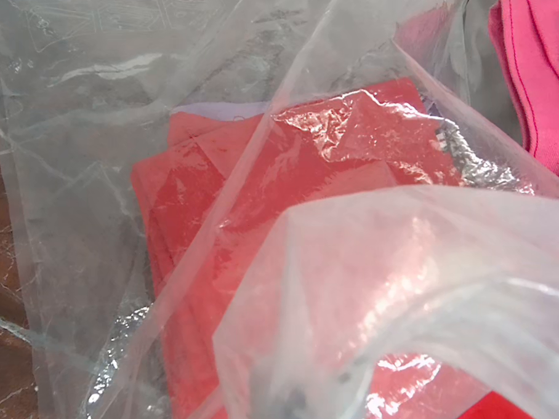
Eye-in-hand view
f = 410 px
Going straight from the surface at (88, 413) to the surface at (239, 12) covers 34.5cm.
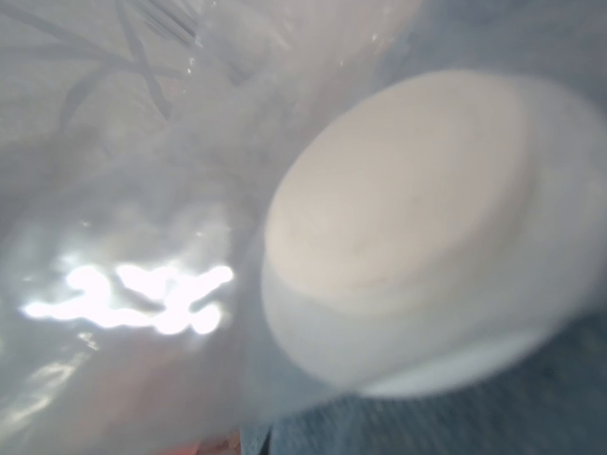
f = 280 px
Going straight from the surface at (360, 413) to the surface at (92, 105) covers 54.1cm.
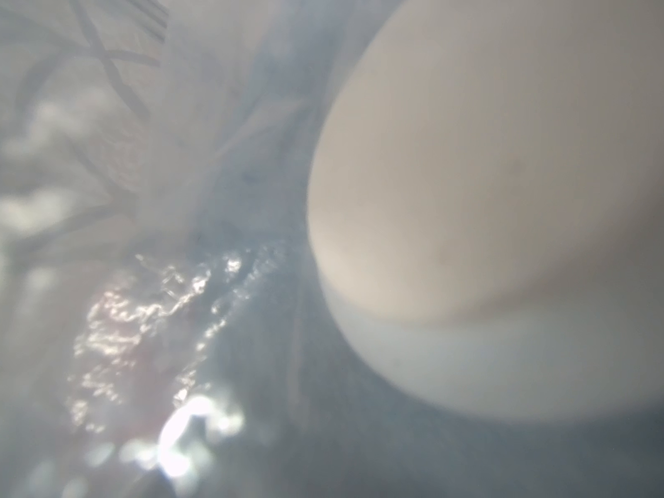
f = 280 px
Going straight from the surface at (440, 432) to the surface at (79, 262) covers 51.6cm.
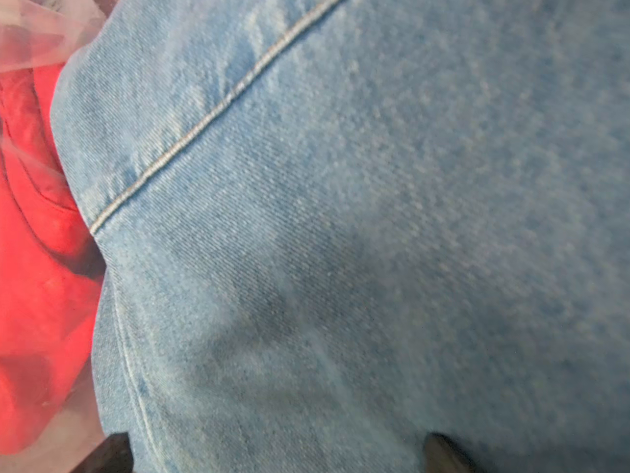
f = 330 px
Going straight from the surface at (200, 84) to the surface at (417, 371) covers 9.8cm.
